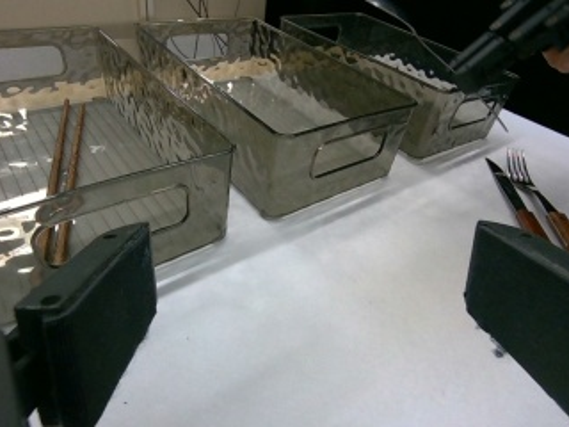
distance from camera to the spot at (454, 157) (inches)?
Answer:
16.9
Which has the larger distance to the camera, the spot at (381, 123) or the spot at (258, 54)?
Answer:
spot at (258, 54)
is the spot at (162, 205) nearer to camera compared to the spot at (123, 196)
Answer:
no
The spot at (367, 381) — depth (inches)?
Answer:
8.4
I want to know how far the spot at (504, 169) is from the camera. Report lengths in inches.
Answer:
16.7
